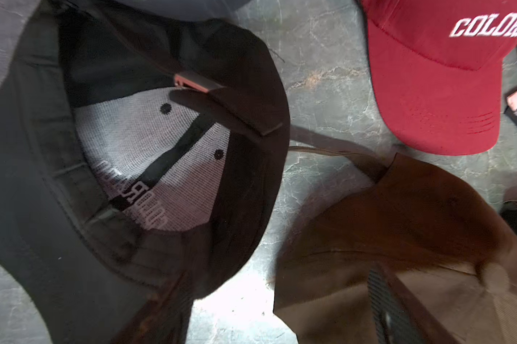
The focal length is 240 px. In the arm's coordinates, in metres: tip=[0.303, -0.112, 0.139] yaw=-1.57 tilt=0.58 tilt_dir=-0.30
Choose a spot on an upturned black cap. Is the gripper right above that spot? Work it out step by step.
Upturned black cap: pixel (30, 185)
Where the gripper would land: (254, 209)
Offset right in the image: about -0.150 m
Offset up in the image: about 0.027 m
Image right, in the arm's axes = (cos(yaw), sin(yaw)) = (cos(-1.57), sin(-1.57)) = (0.001, -1.000)
Image up, in the arm's axes = (-sin(yaw), cos(yaw)) = (1.000, 0.001)
Move = offset right * image right + offset up * image up = -0.150 * (0.001, -1.000) + 0.027 * (1.000, 0.001) = (0.027, 0.150) m
New position = tip + move = (0.303, -0.112) + (0.027, 0.150) = (0.330, 0.038) m
Distance to move = sqrt(0.027^2 + 0.150^2) = 0.152 m
Lined up (within 0.02 m)? 0.152 >= 0.02, so no
